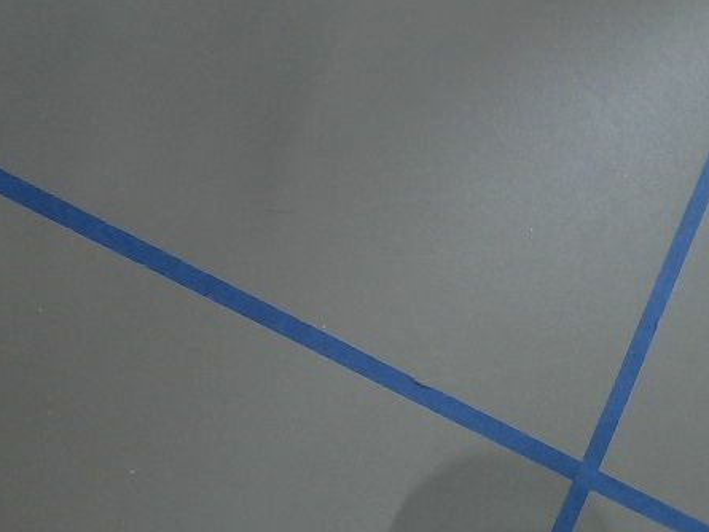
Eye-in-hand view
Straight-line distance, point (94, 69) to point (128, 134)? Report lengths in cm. The segment joining point (94, 69) and point (128, 134) has a length of 3.2 cm.
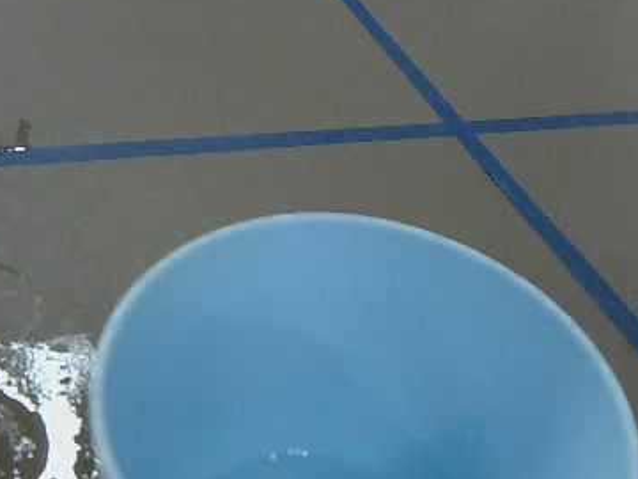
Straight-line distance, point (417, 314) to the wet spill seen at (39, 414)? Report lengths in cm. The segment joining point (417, 314) and the wet spill seen at (39, 414) has a length of 10.8 cm.
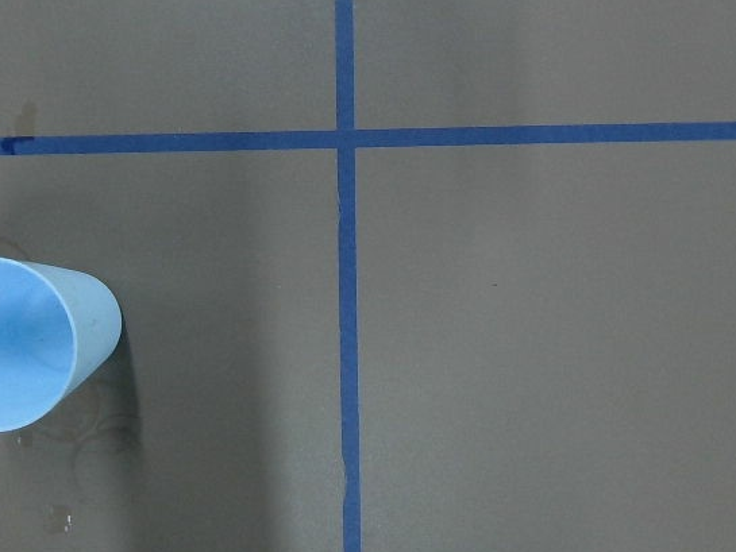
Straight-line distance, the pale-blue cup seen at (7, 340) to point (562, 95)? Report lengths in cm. The segment joining the pale-blue cup seen at (7, 340) and point (562, 95) has a length of 33.4 cm.
